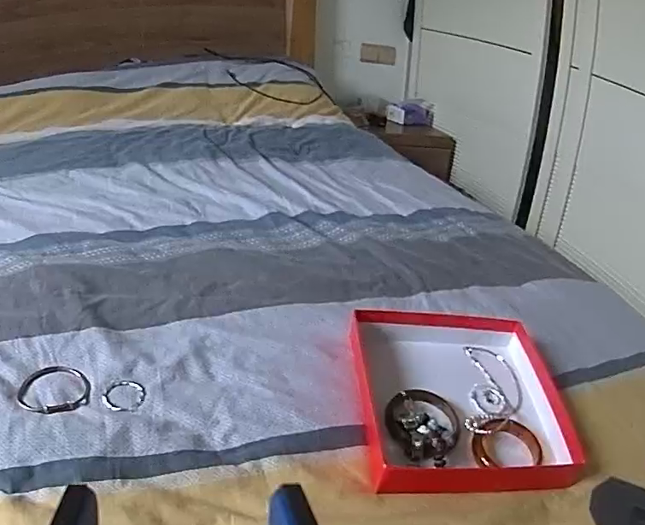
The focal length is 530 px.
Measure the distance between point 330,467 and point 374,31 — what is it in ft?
6.925

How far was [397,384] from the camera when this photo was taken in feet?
1.701

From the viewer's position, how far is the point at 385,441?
453 mm

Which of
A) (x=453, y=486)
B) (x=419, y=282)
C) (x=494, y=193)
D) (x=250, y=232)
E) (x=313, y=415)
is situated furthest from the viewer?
(x=494, y=193)

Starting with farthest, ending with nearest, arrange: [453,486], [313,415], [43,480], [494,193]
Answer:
[494,193] → [313,415] → [453,486] → [43,480]

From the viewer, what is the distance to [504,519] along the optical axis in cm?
38.6

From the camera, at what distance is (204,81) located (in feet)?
5.206

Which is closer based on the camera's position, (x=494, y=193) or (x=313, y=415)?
(x=313, y=415)

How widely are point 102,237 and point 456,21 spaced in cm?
177.1

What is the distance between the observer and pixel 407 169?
1.214m

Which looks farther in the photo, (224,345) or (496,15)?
(496,15)

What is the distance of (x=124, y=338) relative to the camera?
0.517m

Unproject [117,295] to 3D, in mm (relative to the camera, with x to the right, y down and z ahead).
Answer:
(-241, 36, 587)

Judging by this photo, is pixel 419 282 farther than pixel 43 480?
Yes

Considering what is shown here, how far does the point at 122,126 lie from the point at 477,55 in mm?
1333

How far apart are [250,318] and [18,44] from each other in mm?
1604

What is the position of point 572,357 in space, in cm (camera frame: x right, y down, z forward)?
(32.1, 10.1, 60.2)

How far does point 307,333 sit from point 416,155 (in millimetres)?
1585

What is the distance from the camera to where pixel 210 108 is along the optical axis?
4.944ft

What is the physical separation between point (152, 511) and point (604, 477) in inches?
16.87

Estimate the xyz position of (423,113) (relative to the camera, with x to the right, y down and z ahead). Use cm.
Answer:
(44.4, -62.8, 213.5)

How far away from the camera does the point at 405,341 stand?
57.8 centimetres

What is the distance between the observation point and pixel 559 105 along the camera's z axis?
1.556m
